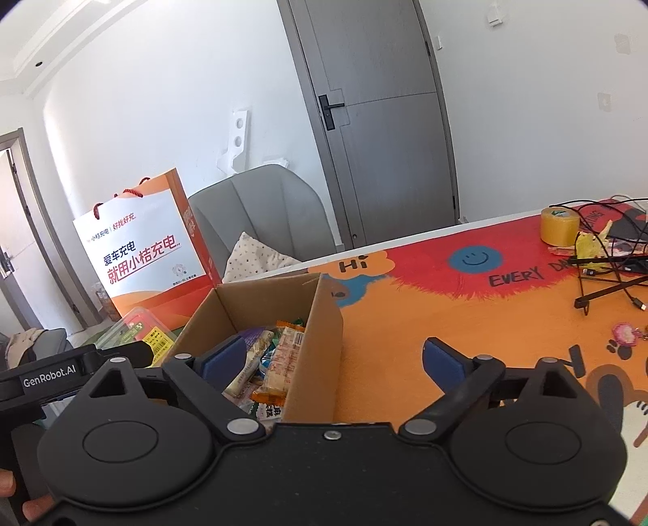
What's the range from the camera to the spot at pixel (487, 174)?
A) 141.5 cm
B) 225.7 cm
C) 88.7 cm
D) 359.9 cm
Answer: A) 141.5 cm
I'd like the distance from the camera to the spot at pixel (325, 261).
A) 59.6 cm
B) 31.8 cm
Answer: A) 59.6 cm
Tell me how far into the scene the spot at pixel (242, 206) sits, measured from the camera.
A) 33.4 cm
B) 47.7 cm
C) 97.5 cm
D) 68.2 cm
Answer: C) 97.5 cm
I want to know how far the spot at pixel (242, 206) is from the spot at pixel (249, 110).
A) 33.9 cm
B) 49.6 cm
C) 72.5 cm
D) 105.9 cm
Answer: D) 105.9 cm
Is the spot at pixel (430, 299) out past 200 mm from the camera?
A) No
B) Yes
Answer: B) Yes
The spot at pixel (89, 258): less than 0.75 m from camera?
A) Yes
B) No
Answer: A) Yes
